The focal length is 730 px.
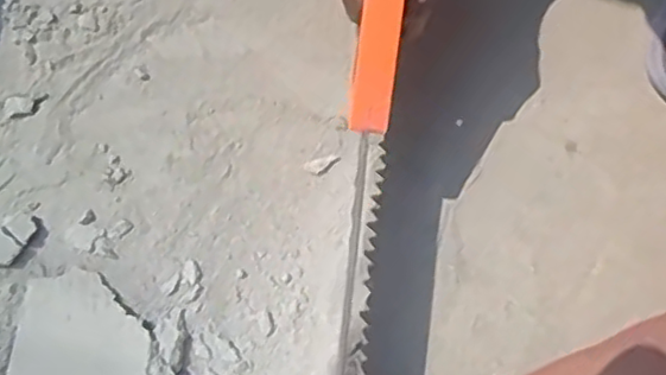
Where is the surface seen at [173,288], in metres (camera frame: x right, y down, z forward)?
(-0.106, 0.066, 0.481)

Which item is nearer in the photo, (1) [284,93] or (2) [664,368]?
(2) [664,368]

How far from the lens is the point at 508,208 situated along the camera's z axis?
521 millimetres

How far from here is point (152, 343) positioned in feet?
1.50

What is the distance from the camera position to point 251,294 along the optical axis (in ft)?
1.60

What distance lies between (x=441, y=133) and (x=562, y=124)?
0.09 m

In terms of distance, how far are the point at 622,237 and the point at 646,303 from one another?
0.04 m

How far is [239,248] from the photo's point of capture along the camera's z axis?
1.621 ft

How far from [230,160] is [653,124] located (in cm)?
31.2

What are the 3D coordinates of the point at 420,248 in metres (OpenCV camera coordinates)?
(0.059, 0.040, 0.510)

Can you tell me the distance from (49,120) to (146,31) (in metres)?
0.10

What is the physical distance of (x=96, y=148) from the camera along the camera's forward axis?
0.49 m

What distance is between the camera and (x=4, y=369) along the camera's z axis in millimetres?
446

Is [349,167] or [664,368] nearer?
[664,368]

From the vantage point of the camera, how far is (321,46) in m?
0.54

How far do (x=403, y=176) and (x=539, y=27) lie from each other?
6.61 inches

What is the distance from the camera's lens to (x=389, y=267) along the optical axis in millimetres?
507

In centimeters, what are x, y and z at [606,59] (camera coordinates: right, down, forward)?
(20.7, -9.8, 55.9)

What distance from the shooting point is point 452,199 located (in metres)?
0.52

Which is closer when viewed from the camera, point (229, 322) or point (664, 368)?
point (664, 368)
